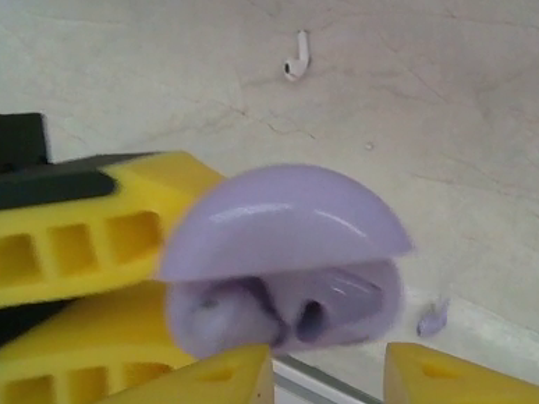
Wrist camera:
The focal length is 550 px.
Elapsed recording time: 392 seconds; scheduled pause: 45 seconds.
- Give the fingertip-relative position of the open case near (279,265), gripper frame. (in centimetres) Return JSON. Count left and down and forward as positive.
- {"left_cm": 0.8, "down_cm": -1.6, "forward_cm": 0.8}
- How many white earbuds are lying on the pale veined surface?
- One white earbud is lying on the surface.
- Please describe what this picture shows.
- The picture shows an open, glossy lavender case among yellow and black gripper parts, above a pale veined surface on which a white earbud and a small lavender item lie.
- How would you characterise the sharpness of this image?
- The image is rather soft and slightly blurred, with little fine detail.
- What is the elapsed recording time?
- 392 seconds
